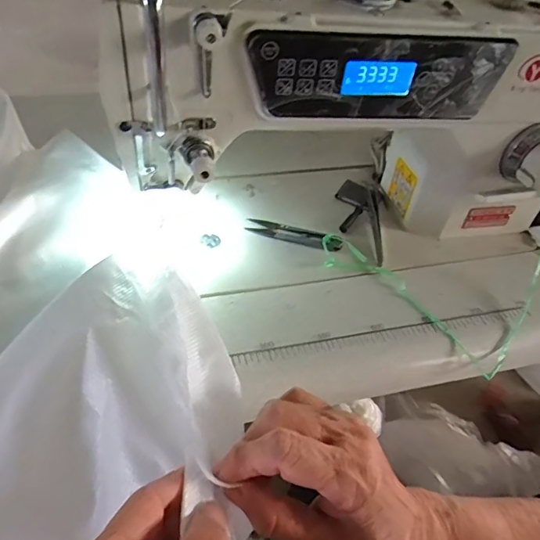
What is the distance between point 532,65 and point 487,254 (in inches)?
7.26

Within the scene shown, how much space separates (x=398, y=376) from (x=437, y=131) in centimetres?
20.7

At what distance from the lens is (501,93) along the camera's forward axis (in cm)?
38.3

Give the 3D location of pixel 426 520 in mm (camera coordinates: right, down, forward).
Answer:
(84, 134, 258)

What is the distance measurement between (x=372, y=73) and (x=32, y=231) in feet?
0.990

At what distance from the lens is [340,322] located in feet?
1.365

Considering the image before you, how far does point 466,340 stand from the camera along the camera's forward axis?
1.375ft

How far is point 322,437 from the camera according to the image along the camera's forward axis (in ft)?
0.780

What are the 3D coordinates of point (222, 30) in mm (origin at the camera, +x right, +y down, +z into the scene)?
(-30, -154, 308)

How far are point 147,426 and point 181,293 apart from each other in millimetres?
109

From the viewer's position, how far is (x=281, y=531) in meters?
0.229

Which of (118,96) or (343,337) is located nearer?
(118,96)

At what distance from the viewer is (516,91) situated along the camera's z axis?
0.386 meters

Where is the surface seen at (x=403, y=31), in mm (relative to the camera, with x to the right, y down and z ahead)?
(94, -167, 338)

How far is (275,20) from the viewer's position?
322 mm

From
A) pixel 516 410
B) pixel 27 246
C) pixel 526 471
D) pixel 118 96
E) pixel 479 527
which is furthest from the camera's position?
pixel 516 410

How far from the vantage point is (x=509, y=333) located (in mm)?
426

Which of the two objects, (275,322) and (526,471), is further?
(526,471)

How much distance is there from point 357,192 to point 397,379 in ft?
0.713

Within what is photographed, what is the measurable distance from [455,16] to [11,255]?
38.4 cm

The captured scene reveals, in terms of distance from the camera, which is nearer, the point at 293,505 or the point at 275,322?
the point at 293,505

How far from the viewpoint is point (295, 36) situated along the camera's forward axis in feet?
1.065

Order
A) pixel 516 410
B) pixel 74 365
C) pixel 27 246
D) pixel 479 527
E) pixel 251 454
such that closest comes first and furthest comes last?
pixel 251 454
pixel 479 527
pixel 74 365
pixel 27 246
pixel 516 410
